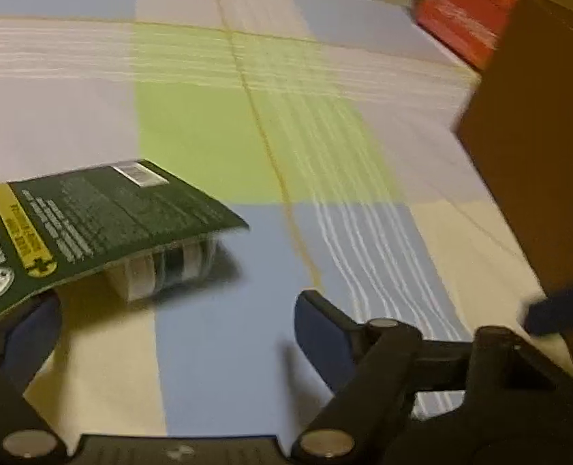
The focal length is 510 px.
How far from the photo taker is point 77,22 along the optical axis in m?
0.301

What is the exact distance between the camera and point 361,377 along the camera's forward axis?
0.278ft

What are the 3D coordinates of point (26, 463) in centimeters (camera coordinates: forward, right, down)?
(5.5, -3.2, 3.1)

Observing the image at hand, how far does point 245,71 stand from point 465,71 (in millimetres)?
241

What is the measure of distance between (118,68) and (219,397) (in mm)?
205

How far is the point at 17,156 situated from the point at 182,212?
0.094 meters

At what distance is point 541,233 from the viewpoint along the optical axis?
27.6 cm

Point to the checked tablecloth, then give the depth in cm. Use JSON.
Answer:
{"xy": [24, 109], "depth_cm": 23.1}

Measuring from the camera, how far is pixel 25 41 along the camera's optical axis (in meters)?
0.269

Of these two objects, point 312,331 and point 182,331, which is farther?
point 182,331

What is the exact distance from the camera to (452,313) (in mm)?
238

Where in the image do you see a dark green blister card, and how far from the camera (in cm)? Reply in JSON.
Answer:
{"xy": [80, 231], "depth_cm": 16.2}

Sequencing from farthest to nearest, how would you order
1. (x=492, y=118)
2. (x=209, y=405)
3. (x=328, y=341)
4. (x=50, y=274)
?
(x=492, y=118) > (x=209, y=405) > (x=50, y=274) > (x=328, y=341)

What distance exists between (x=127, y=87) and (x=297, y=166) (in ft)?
0.351

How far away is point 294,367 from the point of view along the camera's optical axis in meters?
0.192

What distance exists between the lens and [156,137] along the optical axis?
250 millimetres

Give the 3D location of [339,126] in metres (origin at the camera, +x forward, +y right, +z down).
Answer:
(0.311, 0.034, -0.065)

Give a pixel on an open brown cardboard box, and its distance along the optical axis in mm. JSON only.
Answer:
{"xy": [549, 151], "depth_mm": 269}

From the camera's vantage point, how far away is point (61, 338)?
0.542ft

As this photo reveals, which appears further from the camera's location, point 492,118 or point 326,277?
point 492,118
